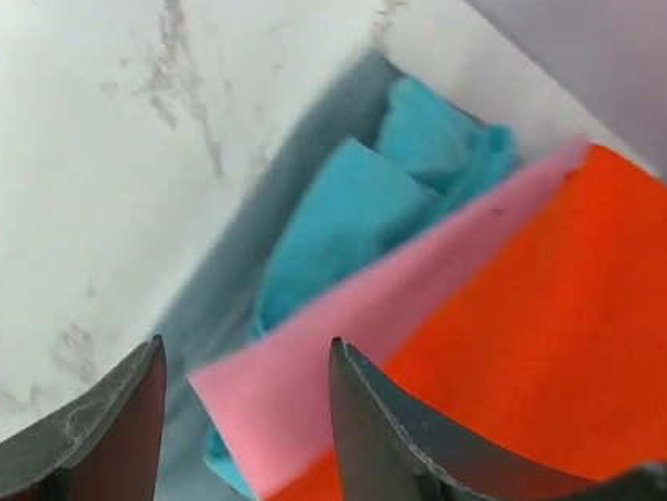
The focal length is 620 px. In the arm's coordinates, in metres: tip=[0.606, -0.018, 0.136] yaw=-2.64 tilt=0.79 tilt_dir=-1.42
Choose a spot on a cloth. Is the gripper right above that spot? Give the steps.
Cloth: at (265, 398)
Going straight down, the gripper lands at: (152, 286)
Gap right in the image ≈ 0.024 m
Gap up in the image ≈ -0.028 m
Image right, in the arm's axes = (cos(yaw), sin(yaw)) = (cos(-2.64), sin(-2.64)) = (-0.877, -0.481)
Image up, in the arm's axes = (-sin(yaw), cos(yaw)) = (0.481, -0.877)
Move = gap right · image right + gap up · image up = 0.024 · (-0.877, -0.481) + (-0.028) · (0.481, -0.877) = (-0.035, 0.013) m
Goal = tip + move = (0.606, -0.018) + (-0.035, 0.013) = (0.571, -0.005) m
Length of the move = √((-0.035)² + 0.013²) = 0.037 m
Lined up (within 0.02 m)? 0.037 ≥ 0.02, so no
